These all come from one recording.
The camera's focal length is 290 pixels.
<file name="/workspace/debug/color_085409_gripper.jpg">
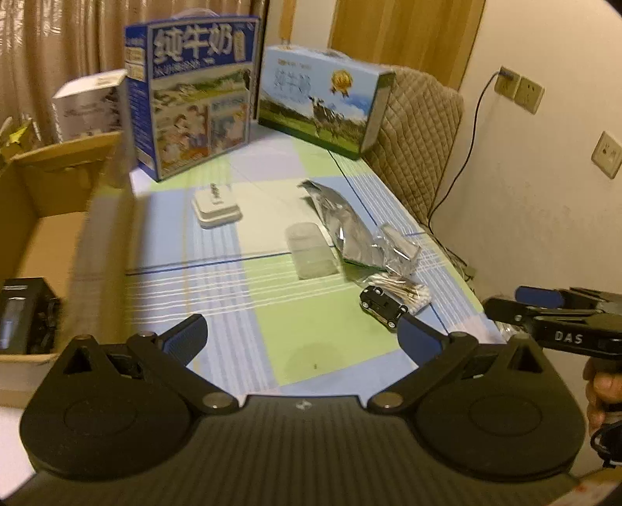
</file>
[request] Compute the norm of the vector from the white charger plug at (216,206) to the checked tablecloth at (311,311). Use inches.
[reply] 7.8in.
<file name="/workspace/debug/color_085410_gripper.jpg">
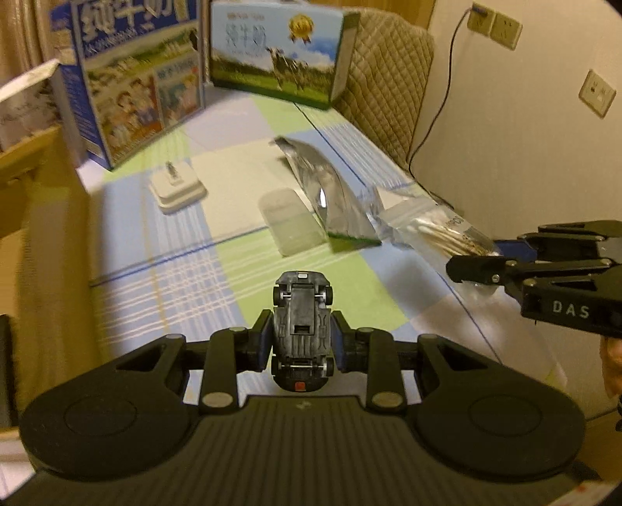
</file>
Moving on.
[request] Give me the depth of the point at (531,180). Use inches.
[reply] 23.9in.
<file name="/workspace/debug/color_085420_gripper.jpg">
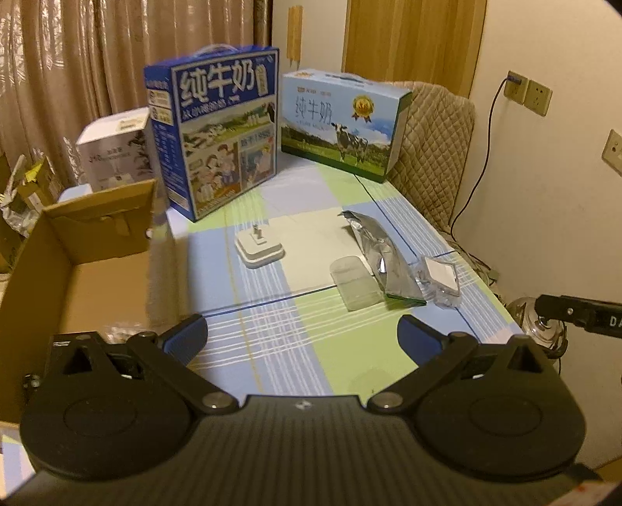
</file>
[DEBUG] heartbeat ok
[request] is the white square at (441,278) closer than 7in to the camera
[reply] No.
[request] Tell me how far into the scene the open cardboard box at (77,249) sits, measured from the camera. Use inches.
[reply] 15.0in.
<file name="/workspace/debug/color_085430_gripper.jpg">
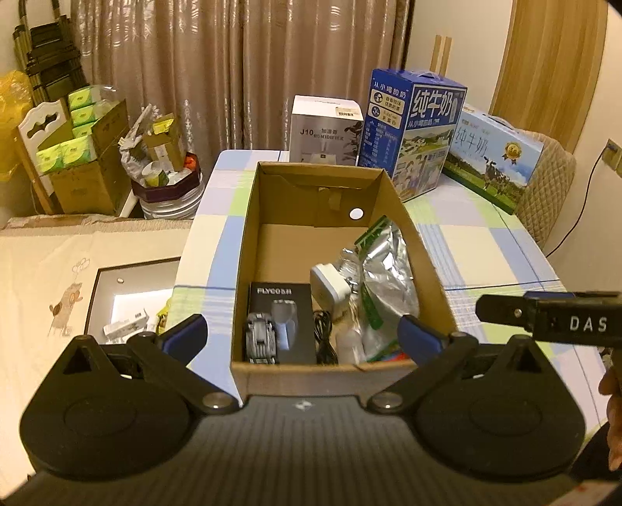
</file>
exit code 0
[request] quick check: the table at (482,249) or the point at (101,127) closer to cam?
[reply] The table at (482,249).
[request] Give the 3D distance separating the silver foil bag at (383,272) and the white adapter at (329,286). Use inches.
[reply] 2.8in.
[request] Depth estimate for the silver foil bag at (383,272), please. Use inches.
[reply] 13.9in.
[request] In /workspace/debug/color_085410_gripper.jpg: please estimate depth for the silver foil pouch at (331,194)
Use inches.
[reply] 12.2in.
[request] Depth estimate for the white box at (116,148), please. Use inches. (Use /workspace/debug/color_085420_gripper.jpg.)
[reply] 15.5in.
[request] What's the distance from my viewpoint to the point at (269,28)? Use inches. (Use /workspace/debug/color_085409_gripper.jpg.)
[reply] 42.9in.
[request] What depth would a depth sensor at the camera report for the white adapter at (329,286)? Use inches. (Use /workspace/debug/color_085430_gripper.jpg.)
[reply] 14.2in.
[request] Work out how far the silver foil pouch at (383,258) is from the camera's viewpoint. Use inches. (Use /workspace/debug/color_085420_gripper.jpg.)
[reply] 15.4in.
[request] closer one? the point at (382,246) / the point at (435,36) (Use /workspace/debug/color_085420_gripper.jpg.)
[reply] The point at (382,246).
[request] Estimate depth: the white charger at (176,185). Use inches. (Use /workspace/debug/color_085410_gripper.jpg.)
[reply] 12.9in.
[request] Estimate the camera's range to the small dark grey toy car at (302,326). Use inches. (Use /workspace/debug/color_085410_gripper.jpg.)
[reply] 5.5in.
